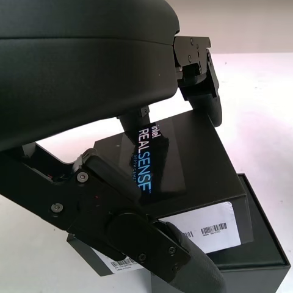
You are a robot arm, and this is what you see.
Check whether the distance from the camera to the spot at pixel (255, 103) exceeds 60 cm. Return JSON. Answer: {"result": false}
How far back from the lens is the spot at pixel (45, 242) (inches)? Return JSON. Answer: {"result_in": 8.1}
